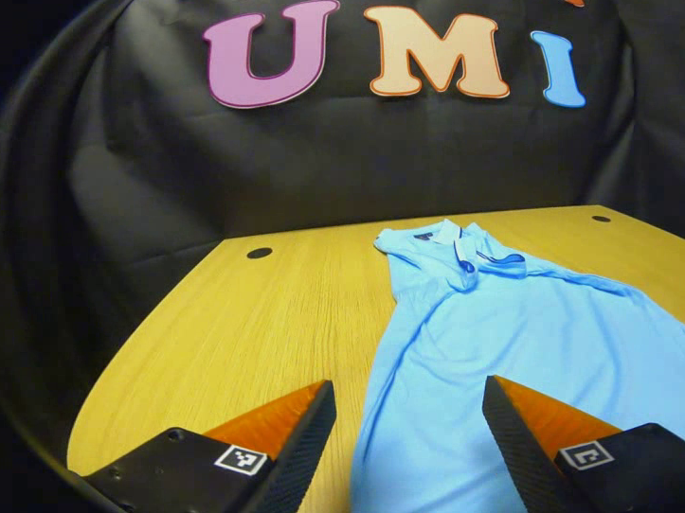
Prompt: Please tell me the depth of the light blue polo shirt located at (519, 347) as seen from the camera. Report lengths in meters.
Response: Around 0.242 meters.

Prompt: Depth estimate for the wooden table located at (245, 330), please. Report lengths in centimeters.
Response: Close to 34.6 centimeters.

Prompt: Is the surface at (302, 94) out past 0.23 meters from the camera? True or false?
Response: True

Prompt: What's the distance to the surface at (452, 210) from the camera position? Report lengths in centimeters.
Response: Roughly 69.1 centimeters from the viewpoint.

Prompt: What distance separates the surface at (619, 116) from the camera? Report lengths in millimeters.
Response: Depth: 508 millimeters.

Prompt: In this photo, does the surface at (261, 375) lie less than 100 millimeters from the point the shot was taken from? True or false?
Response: False

